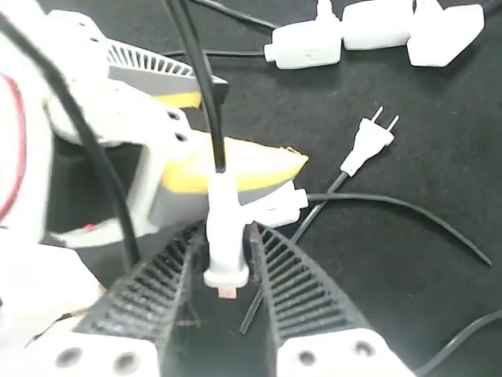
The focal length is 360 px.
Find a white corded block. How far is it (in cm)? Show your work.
Pixel: (441, 31)
Edge pixels: (411, 31), (475, 38)
Size in pixels = √((475 - 411)² + (38 - 31)²) = 64 px
Actual size ≈ 4.7 cm
Distance = focal length · actual size / size in pixels = 360 · 4.7 / 64 = 26.4 cm
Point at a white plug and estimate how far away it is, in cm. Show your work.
Pixel: (372, 137)
Edge pixels: (355, 136), (382, 148)
Size in pixels = √((382 - 355)² + (148 - 136)²) = 30 px
Actual size ≈ 2.0 cm
Distance = focal length · actual size / size in pixels = 360 · 2.0 / 30 = 24.0 cm
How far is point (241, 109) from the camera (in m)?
0.282
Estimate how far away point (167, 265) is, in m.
0.104
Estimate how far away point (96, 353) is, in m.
0.072
